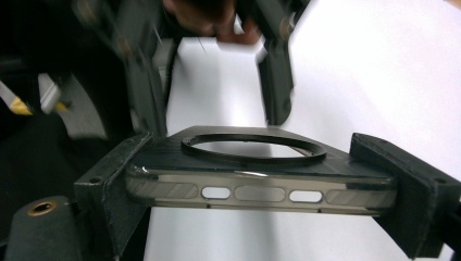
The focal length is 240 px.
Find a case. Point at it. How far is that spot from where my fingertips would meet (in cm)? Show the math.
Where the fingertips would meet: pixel (248, 144), depth: about 11.2 cm
Case: pixel (261, 188), depth: about 6.7 cm
Forward = object depth - fingertip depth = 6.7 - 11.2 = -4.5 cm
Right of the fingertips: about 0.0 cm
Down from the fingertips: about 1.0 cm
Distance = sqrt(forward^2 + right^2 + down^2) = sqrt((-4.5)^2 + 0.0^2 + 1.0^2) = 4.6 cm
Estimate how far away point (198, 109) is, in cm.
27.2
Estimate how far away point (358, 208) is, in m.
0.07
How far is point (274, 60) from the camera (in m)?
0.10
